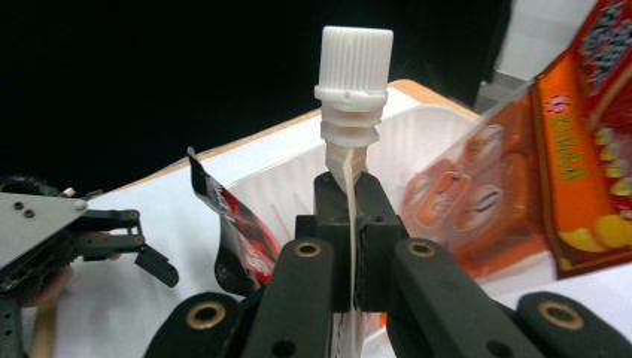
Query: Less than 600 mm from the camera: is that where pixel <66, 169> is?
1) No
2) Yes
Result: 1
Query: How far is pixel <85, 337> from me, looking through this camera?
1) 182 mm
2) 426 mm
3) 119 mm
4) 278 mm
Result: 4
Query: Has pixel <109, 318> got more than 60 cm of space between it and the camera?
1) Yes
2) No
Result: 2
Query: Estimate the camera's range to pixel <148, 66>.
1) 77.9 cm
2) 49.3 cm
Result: 1
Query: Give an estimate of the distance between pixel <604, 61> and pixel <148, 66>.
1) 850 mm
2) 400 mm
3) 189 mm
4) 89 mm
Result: 1
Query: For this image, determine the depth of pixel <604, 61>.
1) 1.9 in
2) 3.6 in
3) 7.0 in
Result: 3
